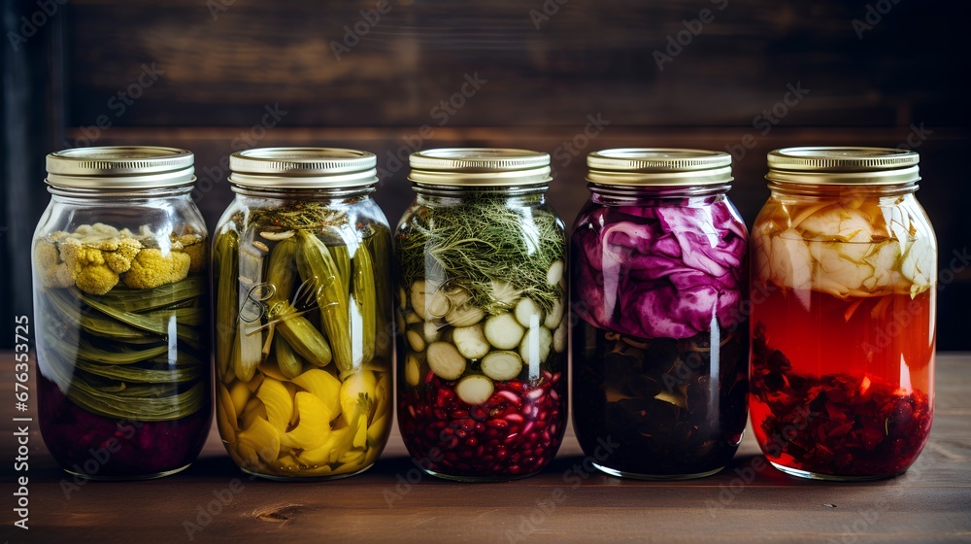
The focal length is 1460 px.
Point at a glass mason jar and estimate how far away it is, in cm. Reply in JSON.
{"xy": [843, 314], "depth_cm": 76.8}
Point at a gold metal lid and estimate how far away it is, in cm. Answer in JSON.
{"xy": [843, 166], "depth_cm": 76.7}
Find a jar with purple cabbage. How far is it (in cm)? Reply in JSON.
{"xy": [658, 315], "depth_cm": 76.4}
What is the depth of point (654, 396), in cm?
77.5
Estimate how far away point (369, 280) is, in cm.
78.5
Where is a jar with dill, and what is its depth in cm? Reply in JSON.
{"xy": [480, 315], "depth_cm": 76.8}
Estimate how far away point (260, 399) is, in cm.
77.6
